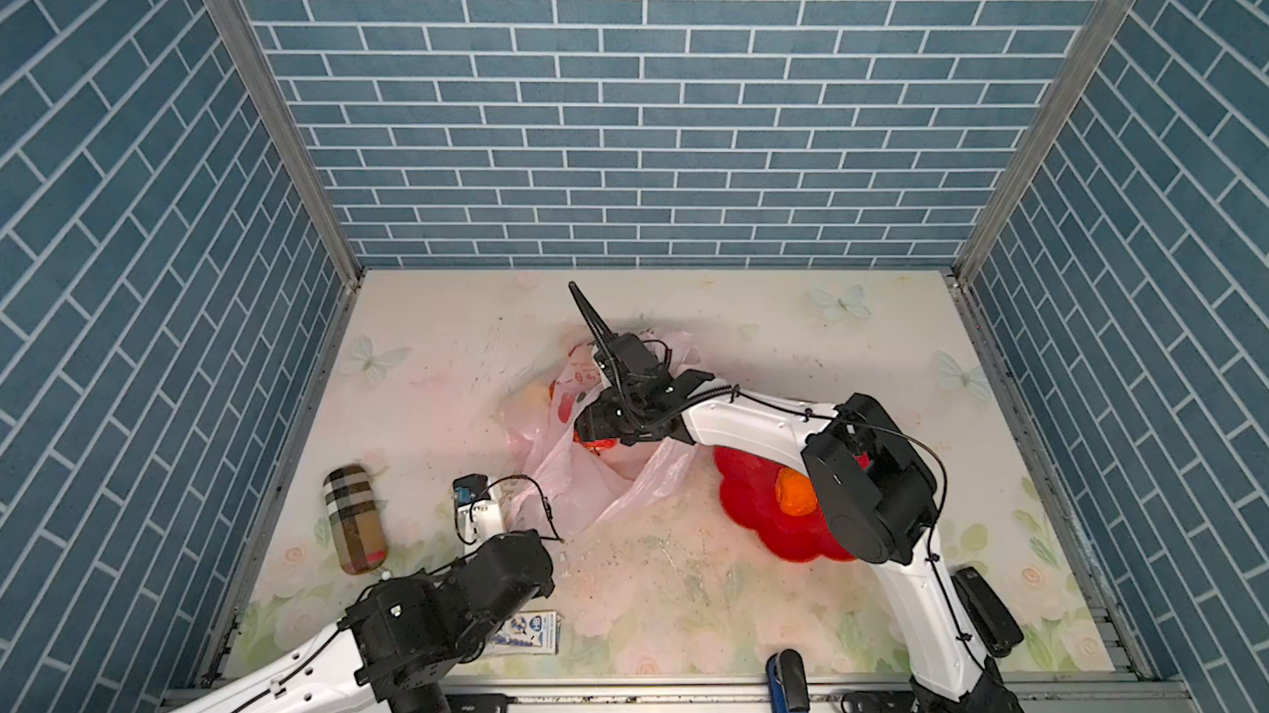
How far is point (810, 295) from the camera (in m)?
1.209
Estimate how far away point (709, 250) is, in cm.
124.3
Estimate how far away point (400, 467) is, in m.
0.970
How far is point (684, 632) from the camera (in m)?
0.826
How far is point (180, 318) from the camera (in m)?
0.799
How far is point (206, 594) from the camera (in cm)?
85.0
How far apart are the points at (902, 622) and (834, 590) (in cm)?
23.8
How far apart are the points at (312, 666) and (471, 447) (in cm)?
50.1
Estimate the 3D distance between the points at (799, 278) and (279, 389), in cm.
93.0
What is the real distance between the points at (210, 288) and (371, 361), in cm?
28.9
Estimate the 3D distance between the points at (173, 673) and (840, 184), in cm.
118.7
